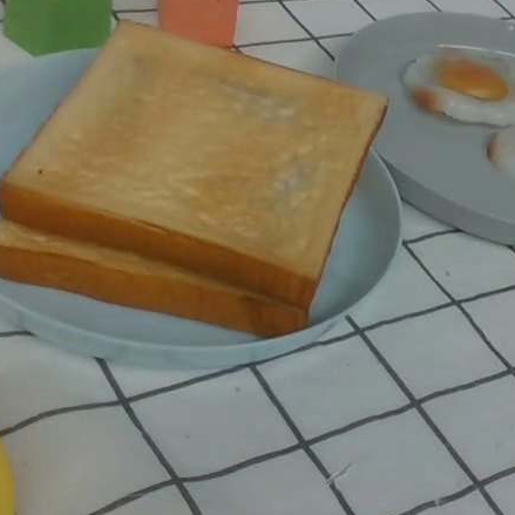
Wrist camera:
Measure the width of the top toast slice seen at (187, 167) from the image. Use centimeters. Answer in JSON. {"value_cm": 11.5}
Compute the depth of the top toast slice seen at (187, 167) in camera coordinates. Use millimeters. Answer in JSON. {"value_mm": 396}
